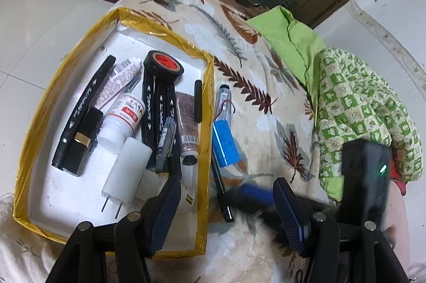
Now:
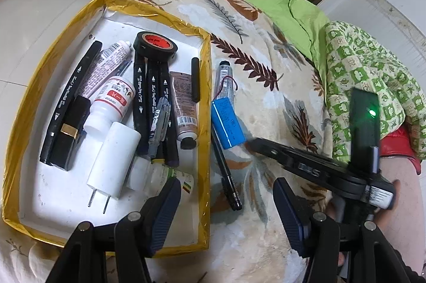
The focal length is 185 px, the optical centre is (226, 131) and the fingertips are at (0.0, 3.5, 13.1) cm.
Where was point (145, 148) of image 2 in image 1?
[152, 162]
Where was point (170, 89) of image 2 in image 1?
[176, 109]
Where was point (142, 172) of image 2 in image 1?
[150, 184]
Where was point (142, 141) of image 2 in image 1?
[152, 156]
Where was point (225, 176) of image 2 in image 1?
[220, 191]
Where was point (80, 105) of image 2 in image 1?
[93, 116]
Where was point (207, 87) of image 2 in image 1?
[209, 109]
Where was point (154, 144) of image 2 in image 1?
[161, 159]
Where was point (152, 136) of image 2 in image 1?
[160, 152]
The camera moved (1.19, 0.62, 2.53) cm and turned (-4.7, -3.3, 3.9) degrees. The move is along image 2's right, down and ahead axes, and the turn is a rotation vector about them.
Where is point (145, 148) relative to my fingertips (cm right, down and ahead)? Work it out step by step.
Same point in image 1: (152, 162)
Lens distortion: small
Without the rotation = (152, 162) rotated by (4.7, 3.3, -3.9) degrees = (167, 151)
Parallax in x = 167 - 145 = 22 px
Pixels from centre = 167 - 226 = -59 px
Depth = (focal length · move right - pixels from centre · move ahead) / parallax = (185 · 1.19 - (-59) · 2.53) / 22 = (220.15 - (-149.27)) / 22 = 369.42 / 22 = 16.8 cm
Right of the camera ≈ -8.0 cm
Down from the camera ≈ 1.7 cm
Offset = (right, down, depth) - fingertips = (-8.0, 1.7, 16.8) - (0.0, 3.5, 13.1) = (-8.0, -1.8, 3.7) cm
Would closing now pinch that exact spot? no
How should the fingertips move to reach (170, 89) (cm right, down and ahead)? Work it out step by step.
Same point in image 1: (176, 109)
Lens distortion: small
Without the rotation = (176, 109) rotated by (4.7, 3.3, -3.9) degrees = (185, 97)
Parallax in x = 185 - 170 = 15 px
Pixels from centre = 185 - 226 = -41 px
Depth = (focal length · move right - pixels from centre · move ahead) / parallax = (185 · 1.19 - (-41) · 2.53) / 15 = (220.15 - (-103.73)) / 15 = 323.88 / 15 = 21.6 cm
Right of the camera ≈ -6.9 cm
Down from the camera ≈ -5.2 cm
Offset = (right, down, depth) - fingertips = (-6.9, -5.2, 21.6) - (0.0, 3.5, 13.1) = (-6.9, -8.7, 8.5) cm
Would closing now pinch that exact spot? no
